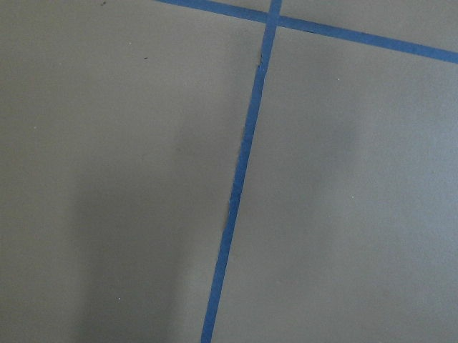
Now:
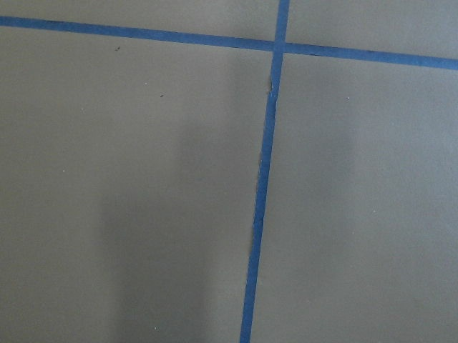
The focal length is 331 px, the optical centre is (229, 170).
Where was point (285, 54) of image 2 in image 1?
[278, 28]
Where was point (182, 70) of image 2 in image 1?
[170, 33]
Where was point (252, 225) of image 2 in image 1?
[229, 201]
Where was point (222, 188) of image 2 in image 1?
[201, 160]
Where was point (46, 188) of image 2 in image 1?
[14, 144]
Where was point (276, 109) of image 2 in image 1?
[264, 84]
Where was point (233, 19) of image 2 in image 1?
out of view
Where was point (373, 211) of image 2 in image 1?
[352, 197]
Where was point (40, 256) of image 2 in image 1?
[3, 216]
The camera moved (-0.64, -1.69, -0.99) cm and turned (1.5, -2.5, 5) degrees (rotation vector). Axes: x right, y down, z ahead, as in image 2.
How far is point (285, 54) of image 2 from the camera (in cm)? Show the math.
In image 1: (278, 28)
Lens distortion: small
Without the rotation = (278, 28) rotated by (-1.5, 2.5, -5) degrees = (280, 33)
Disparity in y = 33 - 54 = -21 px
Pixels from centre = 33 - 170 = -137 px
Depth = (focal length * move down - pixels from centre * move ahead) / disparity = (331 * (-1.69) - (-137) * (-0.99)) / (-21) = (-559.39 - 135.63) / (-21) = -695.02 / (-21) = 33.1 cm
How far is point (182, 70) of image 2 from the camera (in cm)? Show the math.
In image 1: (170, 33)
Lens distortion: small
Without the rotation = (170, 33) rotated by (-1.5, 2.5, -5) degrees = (174, 49)
Disparity in y = 49 - 70 = -21 px
Pixels from centre = 49 - 170 = -121 px
Depth = (focal length * move down - pixels from centre * move ahead) / disparity = (331 * (-1.69) - (-121) * (-0.99)) / (-21) = (-559.39 - 119.79) / (-21) = -679.18 / (-21) = 32.3 cm
